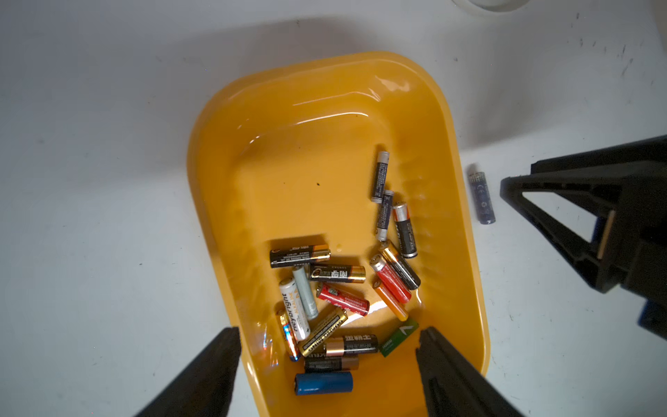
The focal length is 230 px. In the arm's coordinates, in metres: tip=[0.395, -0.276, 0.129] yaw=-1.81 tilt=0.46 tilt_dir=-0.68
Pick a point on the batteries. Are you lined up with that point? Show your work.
Batteries: pixel (339, 299)
Spot straight below the gripper: (305, 264)
Error right in the image ~ 0.028 m
Error up in the image ~ -0.031 m
Image right, in the arm's axes = (cos(yaw), sin(yaw)) = (cos(-1.81), sin(-1.81)) = (-0.237, -0.972)
Image up, in the arm's axes = (-sin(yaw), cos(yaw)) = (0.972, -0.237)
Move = error right * image right + error up * image up = 0.028 * (-0.237, -0.972) + (-0.031) * (0.972, -0.237) = (-0.037, -0.020) m
Target = tip + move = (0.395, -0.276) + (-0.037, -0.020) = (0.358, -0.296) m
Length of the move = sqrt((-0.037)**2 + (-0.020)**2) = 0.042 m
Lined up (within 0.02 m)? 0.042 >= 0.02, so no
